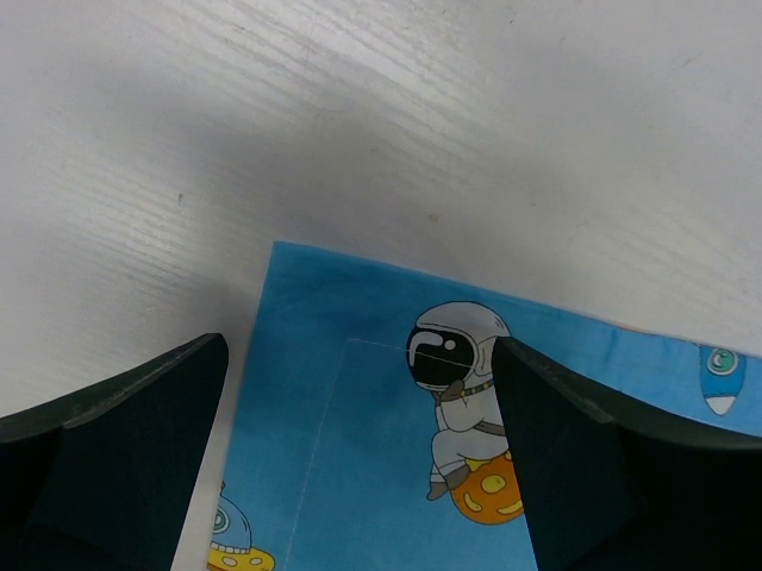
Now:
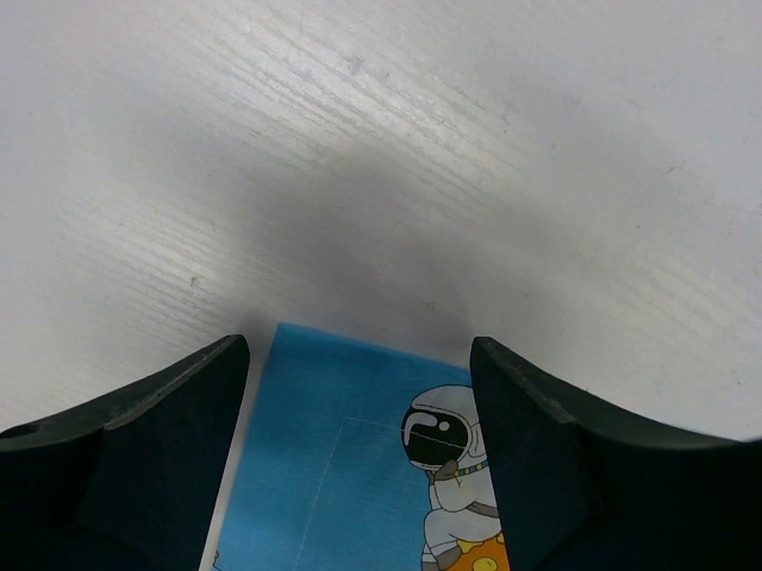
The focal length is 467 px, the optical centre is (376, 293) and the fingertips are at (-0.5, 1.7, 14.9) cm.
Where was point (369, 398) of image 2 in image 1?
[372, 318]
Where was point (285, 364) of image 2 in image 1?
[282, 284]
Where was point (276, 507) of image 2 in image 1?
[281, 435]
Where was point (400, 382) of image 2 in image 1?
[405, 300]
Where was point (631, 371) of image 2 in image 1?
[639, 282]
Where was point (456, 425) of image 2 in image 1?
[462, 343]
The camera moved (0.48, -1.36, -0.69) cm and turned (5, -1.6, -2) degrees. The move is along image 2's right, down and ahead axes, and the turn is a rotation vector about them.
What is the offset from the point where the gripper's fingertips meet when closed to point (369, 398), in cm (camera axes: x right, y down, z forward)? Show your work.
Match in image 1: (372, 318)
Lens distortion: small
With the camera's turn undone = (372, 318) rotated by (-5, 1.6, 2) degrees = (383, 359)
Parallax in y = 359 − 398 = -39 px
Pixels from centre = 359 − 293 = 66 px
Depth = (focal length × move down − pixels from centre × move ahead) ÷ parallax = (467 × (-1.36) − 66 × (-0.69)) ÷ (-39) = (-635.12 − (-45.54)) ÷ (-39) = -589.58 ÷ (-39) = 15.1 cm
Right of the camera = (x − centre x) × depth ÷ focal length = (369 − 376) × 15.1 ÷ 467 = -0.2 cm
Down from the camera = (y − centre y) × depth ÷ focal length = (398 − 293) × 15.1 ÷ 467 = 3.4 cm
From the fingertips = (right, down, depth) − fingertips = (-0.2, 3.4, 15.1) − (-0.5, 1.7, 14.9) = (0.3, 1.7, 0.2) cm
Between the fingers? maybe
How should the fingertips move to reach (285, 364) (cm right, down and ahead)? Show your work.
Match in image 1: (282, 284)
Lens distortion: small
With the camera's turn undone = (282, 284) rotated by (-5, 1.6, 2) degrees = (295, 322)
Parallax in y = 322 − 364 = -42 px
Pixels from centre = 322 − 293 = 29 px
Depth = (focal length × move down − pixels from centre × move ahead) ÷ parallax = (467 × (-1.36) − 29 × (-0.69)) ÷ (-42) = (-635.12 − (-20.01)) ÷ (-42) = -615.11 ÷ (-42) = 14.6 cm
Right of the camera = (x − centre x) × depth ÷ focal length = (285 − 376) × 14.6 ÷ 467 = -2.8 cm
Down from the camera = (y − centre y) × depth ÷ focal length = (364 − 293) × 14.6 ÷ 467 = 2.2 cm
From the fingertips = (right, down, depth) − fingertips = (-2.8, 2.2, 14.6) − (-0.5, 1.7, 14.9) = (-2.3, 0.5, -0.3) cm
Between the fingers? maybe
